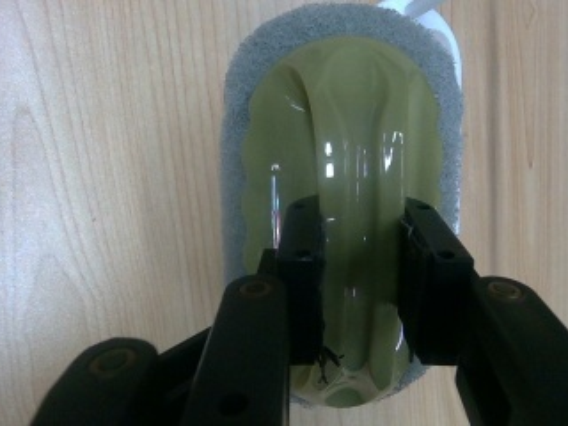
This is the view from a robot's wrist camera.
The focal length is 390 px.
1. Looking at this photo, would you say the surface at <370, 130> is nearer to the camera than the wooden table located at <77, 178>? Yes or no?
Yes
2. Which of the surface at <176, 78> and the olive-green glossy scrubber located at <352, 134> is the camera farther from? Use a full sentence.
Between the olive-green glossy scrubber located at <352, 134> and the surface at <176, 78>, the one that lies farther from the camera is the surface at <176, 78>.
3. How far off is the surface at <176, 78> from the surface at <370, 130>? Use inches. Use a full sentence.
From the surface at <370, 130> to the surface at <176, 78> it is 4.7 in.
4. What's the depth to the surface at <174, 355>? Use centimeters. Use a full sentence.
The distance between the lens and the surface at <174, 355> is 6.8 cm.
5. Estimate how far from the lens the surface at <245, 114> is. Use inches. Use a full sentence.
The distance from the camera to the surface at <245, 114> is 4.4 in.
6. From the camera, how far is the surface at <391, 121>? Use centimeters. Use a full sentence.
Seen from the camera, the surface at <391, 121> lies at a depth of 9.0 cm.
